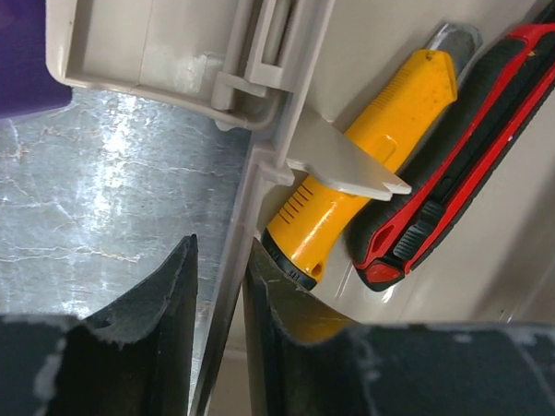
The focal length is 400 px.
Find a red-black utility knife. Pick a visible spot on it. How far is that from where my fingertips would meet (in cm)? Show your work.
Where the fingertips would meet: at (219, 245), depth ≈ 14.9 cm
Red-black utility knife: at (398, 227), depth ≈ 18.0 cm
Ahead = object depth - fingertip depth = 18.0 - 14.9 = 3.1 cm
Right of the fingertips ≈ 8.1 cm
Down from the fingertips ≈ -0.4 cm
Total distance = √(ahead² + right² + down²) = √(3.1² + 8.1² + (-0.4)²) = 8.7 cm
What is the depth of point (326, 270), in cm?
20.9
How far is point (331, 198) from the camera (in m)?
0.17
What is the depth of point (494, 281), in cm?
22.4
